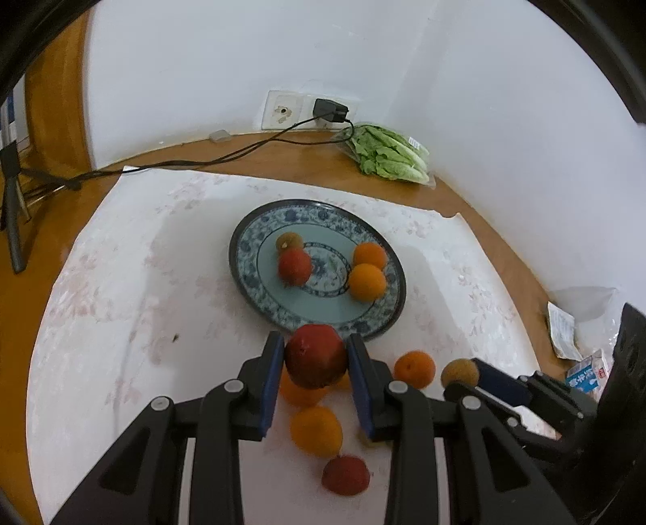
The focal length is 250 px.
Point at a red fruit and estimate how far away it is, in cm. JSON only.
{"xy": [315, 352], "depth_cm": 11.0}
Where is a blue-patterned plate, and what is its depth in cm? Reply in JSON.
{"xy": [330, 232], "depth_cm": 27.9}
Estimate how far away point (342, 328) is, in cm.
20.4
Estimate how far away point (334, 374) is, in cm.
11.1
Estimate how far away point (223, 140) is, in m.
0.38
